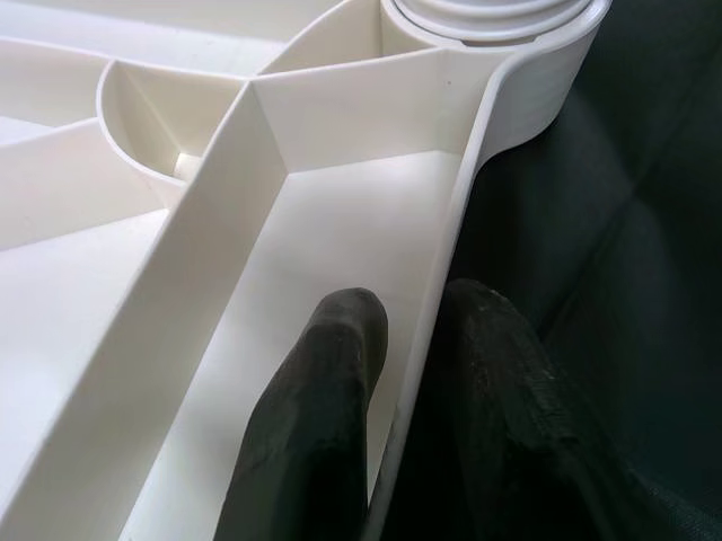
What distance separates the spot at pixel column 412, row 183 from the camera? -> 14 centimeters
how far between the spot at pixel column 329, row 106 and the spot at pixel column 412, row 183 -> 3 centimeters
Give me the direct distance from the spot at pixel column 379, row 141 to the spot at pixel column 677, row 77. -> 10 centimeters
From where this photo was taken, how far away is the spot at pixel column 379, row 141? -> 15 centimeters
Which of the spot at pixel column 226, row 211 and the spot at pixel column 126, row 310 is at the front, depth-wise? -> The spot at pixel column 126, row 310
